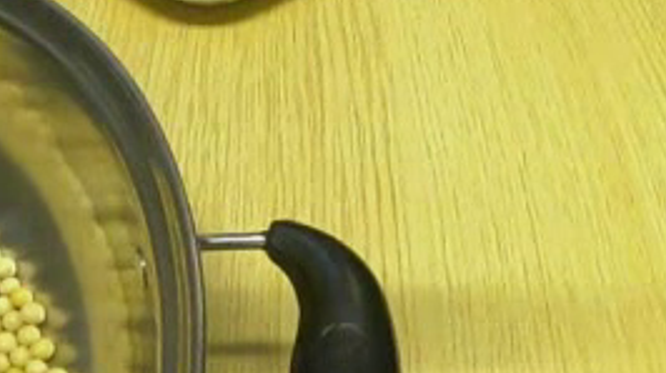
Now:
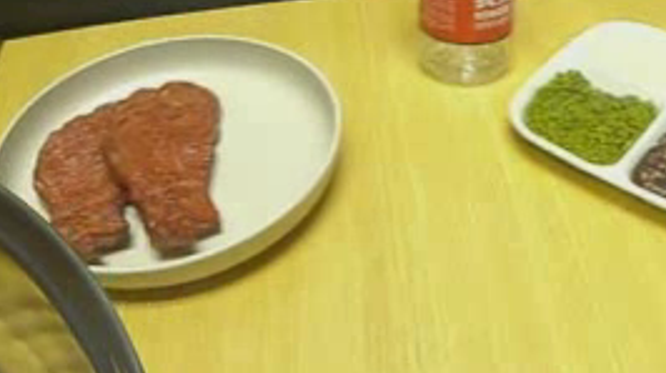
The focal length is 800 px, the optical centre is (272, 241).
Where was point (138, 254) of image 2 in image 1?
out of view
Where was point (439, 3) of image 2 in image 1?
out of view
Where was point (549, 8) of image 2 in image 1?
out of view
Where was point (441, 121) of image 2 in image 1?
out of view
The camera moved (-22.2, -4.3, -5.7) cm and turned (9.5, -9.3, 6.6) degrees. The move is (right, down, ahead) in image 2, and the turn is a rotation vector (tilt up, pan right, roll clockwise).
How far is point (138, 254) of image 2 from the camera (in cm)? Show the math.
Match in image 1: out of view, so can't triangulate
Depth ≈ 43.0 cm
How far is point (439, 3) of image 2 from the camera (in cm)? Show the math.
Match in image 1: out of view, so can't triangulate
Depth ≈ 45.7 cm
